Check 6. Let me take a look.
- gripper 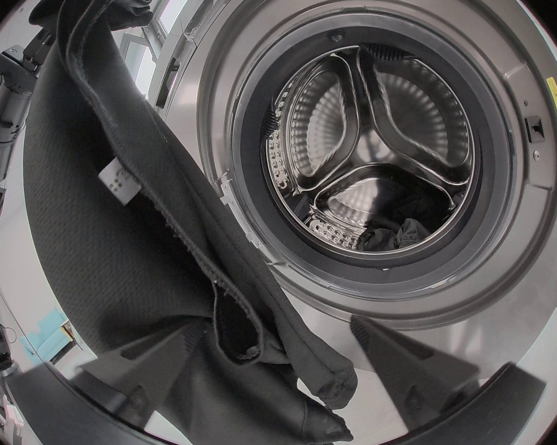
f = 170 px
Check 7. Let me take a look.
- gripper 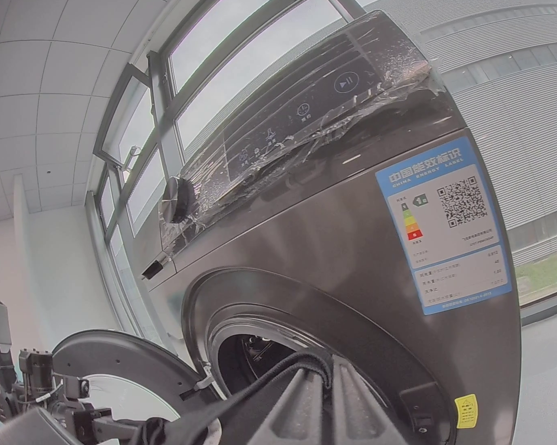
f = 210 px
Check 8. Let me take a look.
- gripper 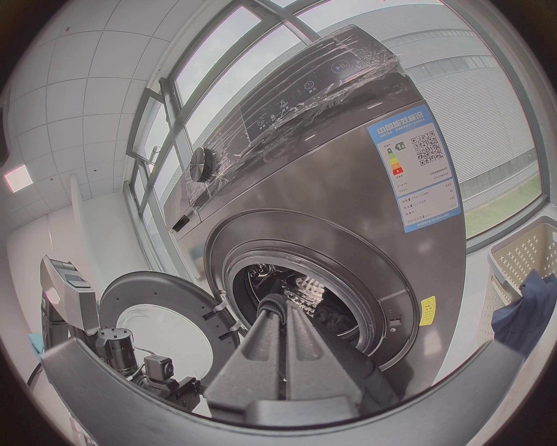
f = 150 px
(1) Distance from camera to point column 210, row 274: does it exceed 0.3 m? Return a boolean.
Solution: true
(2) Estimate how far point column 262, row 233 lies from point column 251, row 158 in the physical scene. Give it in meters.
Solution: approximately 0.108 m
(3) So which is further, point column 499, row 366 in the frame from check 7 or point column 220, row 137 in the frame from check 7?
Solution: point column 220, row 137 in the frame from check 7
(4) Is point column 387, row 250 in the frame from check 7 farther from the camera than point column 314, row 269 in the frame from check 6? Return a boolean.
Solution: false
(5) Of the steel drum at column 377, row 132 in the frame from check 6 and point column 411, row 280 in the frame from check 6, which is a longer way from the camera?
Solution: the steel drum at column 377, row 132 in the frame from check 6
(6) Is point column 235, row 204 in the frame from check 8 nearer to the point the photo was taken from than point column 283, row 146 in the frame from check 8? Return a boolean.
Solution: false
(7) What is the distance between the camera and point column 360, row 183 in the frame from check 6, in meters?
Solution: approximately 0.420 m
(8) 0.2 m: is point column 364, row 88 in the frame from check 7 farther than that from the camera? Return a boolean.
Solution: false
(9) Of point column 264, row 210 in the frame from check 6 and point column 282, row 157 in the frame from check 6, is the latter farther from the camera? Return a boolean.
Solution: true
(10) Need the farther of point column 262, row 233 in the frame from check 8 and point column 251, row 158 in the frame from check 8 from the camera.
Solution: point column 262, row 233 in the frame from check 8
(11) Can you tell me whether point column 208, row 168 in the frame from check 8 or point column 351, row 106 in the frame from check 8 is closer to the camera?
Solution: point column 351, row 106 in the frame from check 8
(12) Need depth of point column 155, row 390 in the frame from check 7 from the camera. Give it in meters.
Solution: approximately 0.303 m
